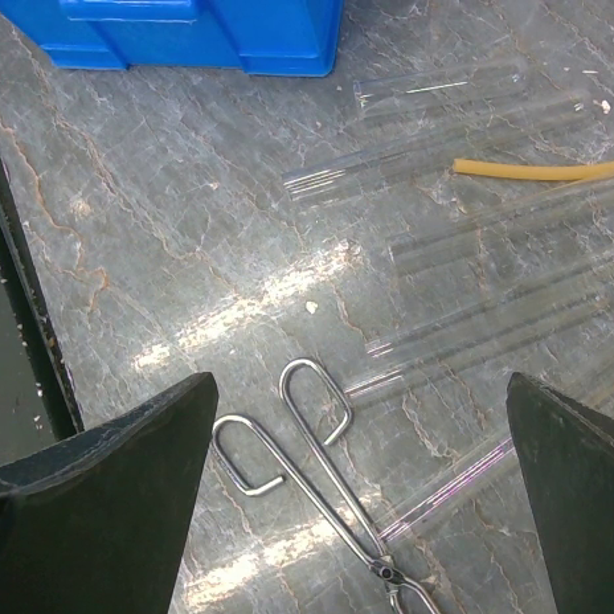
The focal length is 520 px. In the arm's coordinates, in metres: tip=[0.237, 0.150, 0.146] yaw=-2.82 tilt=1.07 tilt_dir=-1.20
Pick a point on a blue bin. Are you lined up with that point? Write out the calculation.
Blue bin: pixel (256, 36)
Spot straight below the gripper: (386, 407)
Gap right in the image: about -0.068 m
Gap up in the image: about 0.203 m
Image right, in the arm's axes = (cos(yaw), sin(yaw)) = (cos(-2.82), sin(-2.82)) = (-0.949, -0.316)
Image up, in the arm's axes = (-sin(yaw), cos(yaw)) = (0.316, -0.949)
Move = gap right * image right + gap up * image up = -0.068 * (-0.949, -0.316) + 0.203 * (0.316, -0.949) = (0.129, -0.171) m
Target = tip + move = (0.237, 0.150) + (0.129, -0.171) = (0.366, -0.021) m
Distance to move = sqrt(0.129^2 + (-0.171)^2) = 0.214 m
Lined up (within 0.02 m)? 0.214 >= 0.02, so no
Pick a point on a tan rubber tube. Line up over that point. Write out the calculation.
Tan rubber tube: pixel (503, 171)
Spot straight below the gripper: (386, 407)
Gap right in the image: about 0.069 m
Gap up in the image: about 0.130 m
Image right, in the arm's axes = (cos(yaw), sin(yaw)) = (cos(-2.82), sin(-2.82)) = (-0.949, -0.316)
Image up, in the arm's axes = (-sin(yaw), cos(yaw)) = (0.316, -0.949)
Move = gap right * image right + gap up * image up = 0.069 * (-0.949, -0.316) + 0.130 * (0.316, -0.949) = (-0.024, -0.145) m
Target = tip + move = (0.237, 0.150) + (-0.024, -0.145) = (0.213, 0.005) m
Distance to move = sqrt((-0.024)^2 + (-0.145)^2) = 0.147 m
Lined up before moving (within 0.02 m)? 0.147 >= 0.02, so no
